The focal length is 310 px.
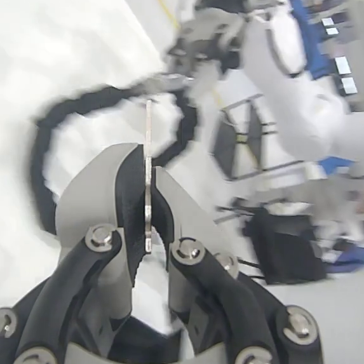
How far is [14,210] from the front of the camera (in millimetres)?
304

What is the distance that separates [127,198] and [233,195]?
265.8cm

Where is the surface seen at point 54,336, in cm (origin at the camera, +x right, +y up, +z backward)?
(-2.8, -3.5, -6.6)

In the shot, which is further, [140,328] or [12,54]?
[140,328]

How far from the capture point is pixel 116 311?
0.096 m

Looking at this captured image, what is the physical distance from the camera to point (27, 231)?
12.26 inches

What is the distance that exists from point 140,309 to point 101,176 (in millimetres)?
1043

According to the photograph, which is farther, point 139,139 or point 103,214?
point 139,139

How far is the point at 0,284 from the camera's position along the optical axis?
0.273m

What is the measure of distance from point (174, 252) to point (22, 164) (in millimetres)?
297

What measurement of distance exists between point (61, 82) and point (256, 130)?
237.6 centimetres

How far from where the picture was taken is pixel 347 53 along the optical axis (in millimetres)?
4963

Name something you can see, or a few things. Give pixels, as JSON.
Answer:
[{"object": "black chain", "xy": [49, 130]}, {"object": "thin silver key", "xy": [149, 150]}]

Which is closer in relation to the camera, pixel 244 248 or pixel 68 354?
pixel 68 354

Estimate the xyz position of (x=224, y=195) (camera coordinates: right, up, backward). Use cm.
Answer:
(35.3, -10.9, -257.5)

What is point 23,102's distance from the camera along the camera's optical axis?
1.129ft

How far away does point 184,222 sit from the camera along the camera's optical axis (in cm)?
10.2

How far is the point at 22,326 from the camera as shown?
2.86 inches
